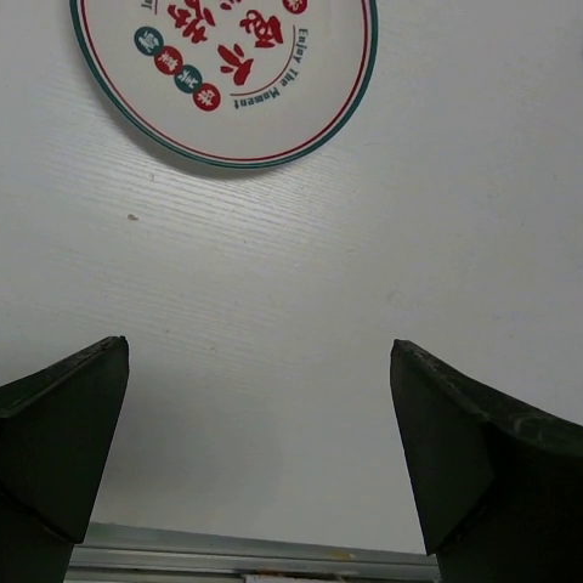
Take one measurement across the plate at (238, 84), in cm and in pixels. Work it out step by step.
Real span ≈ 18.0 cm
Opposite edges: (98, 83), (367, 83)
Span in pixels = 367 − 98 = 269 px
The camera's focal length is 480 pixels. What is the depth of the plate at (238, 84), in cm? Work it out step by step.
Distance from the camera = focal length × real span ÷ span in pixels = 480 × 18.0 ÷ 269 = 32.1 cm
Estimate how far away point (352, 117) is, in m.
0.352
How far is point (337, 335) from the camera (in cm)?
36.2
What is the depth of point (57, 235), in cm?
30.3
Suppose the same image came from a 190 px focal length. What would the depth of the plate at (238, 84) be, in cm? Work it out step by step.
Distance from the camera = focal length × real span ÷ span in pixels = 190 × 18.0 ÷ 269 = 12.7 cm
